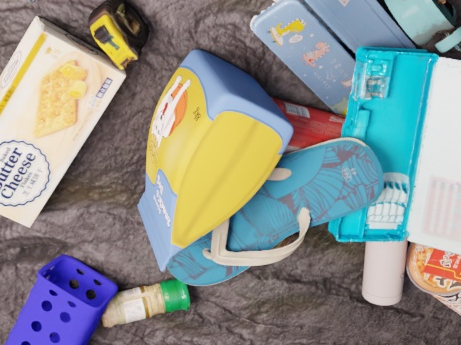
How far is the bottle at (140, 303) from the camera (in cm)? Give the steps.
Edge pixels: (102, 315), (189, 294)
Physical size ≈ 11.1 cm
Apparent size = √((189 - 102)² + (315 - 294)²) = 89 px
Focal length ≈ 920 px
Depth = focal length · physical size / apparent size = 920 · 11.1 / 89 = 114.7 cm
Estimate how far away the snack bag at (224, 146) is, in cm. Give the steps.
Edge pixels: (261, 86), (159, 266)
Physical size ≈ 22.7 cm
Apparent size = √((261 - 159)² + (266 - 86)²) = 207 px
Depth = focal length · physical size / apparent size = 920 · 22.7 / 207 = 100.9 cm
